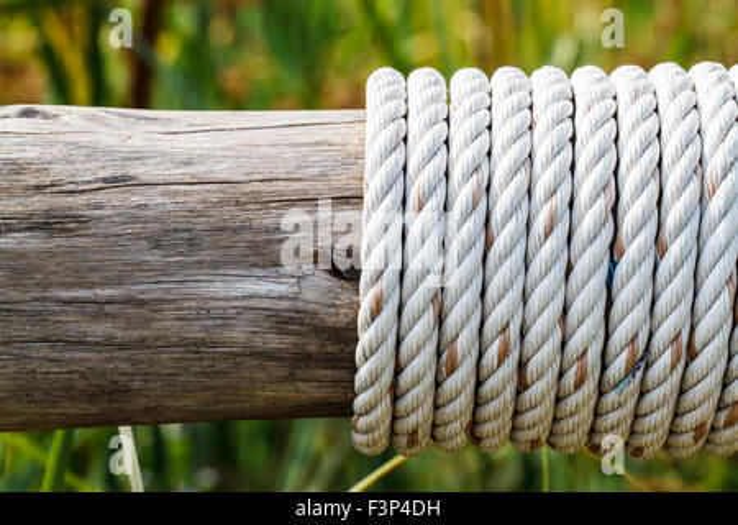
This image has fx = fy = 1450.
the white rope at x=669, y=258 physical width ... 1.2 cm
